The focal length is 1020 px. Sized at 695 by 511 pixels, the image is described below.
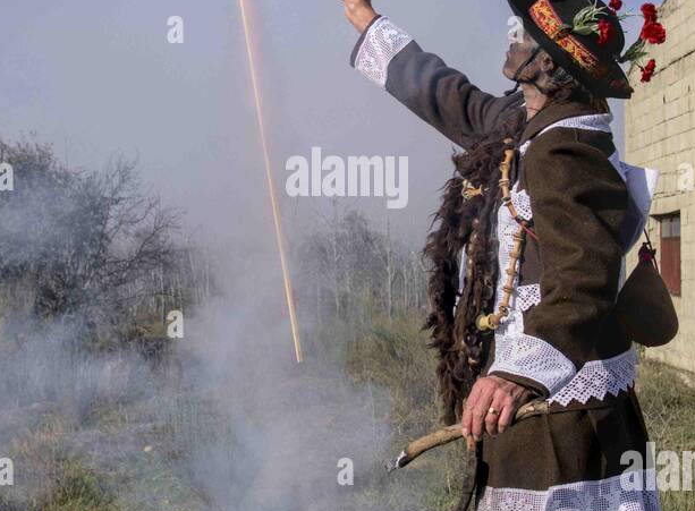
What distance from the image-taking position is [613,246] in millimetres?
2586

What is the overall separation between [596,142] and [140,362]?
268 inches

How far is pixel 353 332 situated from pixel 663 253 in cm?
819

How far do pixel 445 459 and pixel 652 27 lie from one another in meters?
4.39

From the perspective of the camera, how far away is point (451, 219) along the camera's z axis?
3.05m

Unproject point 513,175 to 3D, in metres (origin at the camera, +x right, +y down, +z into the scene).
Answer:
(0.46, -0.23, 2.84)

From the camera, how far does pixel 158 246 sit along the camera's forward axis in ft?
34.6

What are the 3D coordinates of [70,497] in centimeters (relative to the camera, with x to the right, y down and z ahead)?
(-168, 148, 623)

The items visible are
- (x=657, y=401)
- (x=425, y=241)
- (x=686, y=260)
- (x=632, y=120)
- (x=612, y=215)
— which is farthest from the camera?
(x=632, y=120)

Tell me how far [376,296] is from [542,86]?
598cm

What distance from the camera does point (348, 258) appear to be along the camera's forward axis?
27.8ft

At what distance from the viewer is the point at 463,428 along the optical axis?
8.80ft

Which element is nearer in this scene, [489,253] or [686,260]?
[489,253]

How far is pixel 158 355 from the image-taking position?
895cm

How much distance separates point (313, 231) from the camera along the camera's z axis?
676 cm

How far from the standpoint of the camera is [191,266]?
8.04 m

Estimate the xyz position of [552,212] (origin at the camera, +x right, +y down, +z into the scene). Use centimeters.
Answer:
(52, -11, 259)

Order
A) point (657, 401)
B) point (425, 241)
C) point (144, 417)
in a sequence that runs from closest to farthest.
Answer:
point (425, 241), point (144, 417), point (657, 401)

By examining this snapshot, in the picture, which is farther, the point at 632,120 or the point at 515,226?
the point at 632,120

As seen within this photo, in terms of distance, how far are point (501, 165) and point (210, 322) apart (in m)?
4.10

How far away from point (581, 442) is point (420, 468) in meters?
4.18

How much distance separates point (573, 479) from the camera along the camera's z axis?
8.88ft

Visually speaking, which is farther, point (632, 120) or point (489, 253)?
point (632, 120)
